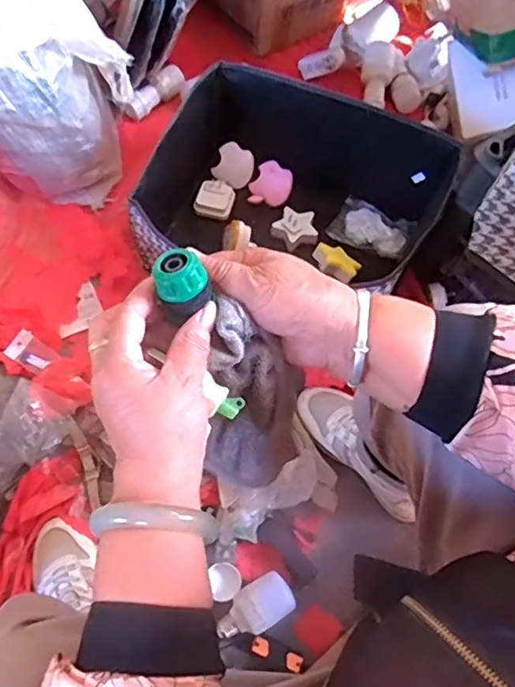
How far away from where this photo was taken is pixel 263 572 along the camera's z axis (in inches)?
29.73

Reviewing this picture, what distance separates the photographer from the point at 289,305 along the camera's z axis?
35.1 cm

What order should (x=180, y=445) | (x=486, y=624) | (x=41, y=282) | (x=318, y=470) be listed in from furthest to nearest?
(x=41, y=282)
(x=318, y=470)
(x=180, y=445)
(x=486, y=624)

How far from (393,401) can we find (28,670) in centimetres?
27.9

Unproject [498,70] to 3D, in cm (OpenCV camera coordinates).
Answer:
(37.8, -42.6, 92.8)

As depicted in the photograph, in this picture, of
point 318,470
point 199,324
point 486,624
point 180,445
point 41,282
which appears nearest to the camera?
point 486,624

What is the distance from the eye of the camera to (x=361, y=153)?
96.2cm

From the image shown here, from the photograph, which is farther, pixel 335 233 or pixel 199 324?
pixel 335 233

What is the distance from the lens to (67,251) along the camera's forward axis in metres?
0.960

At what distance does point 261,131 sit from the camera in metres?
0.988

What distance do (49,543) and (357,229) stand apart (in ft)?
2.302

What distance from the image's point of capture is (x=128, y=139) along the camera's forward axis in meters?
1.077

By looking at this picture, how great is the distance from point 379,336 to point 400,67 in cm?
98.6

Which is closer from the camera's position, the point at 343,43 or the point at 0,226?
the point at 0,226

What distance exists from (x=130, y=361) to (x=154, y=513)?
0.087 meters

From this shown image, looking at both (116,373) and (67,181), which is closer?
(116,373)

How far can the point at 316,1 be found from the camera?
3.891 ft

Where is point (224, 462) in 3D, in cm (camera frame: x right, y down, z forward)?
(-2.7, 9.7, 44.9)

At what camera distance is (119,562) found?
0.959ft

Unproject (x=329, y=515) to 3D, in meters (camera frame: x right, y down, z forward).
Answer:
(0.105, 0.251, 0.801)

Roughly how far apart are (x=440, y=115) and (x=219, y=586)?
0.963 meters

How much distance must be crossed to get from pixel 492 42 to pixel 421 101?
0.767 feet

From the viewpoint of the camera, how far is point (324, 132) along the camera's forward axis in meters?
0.958
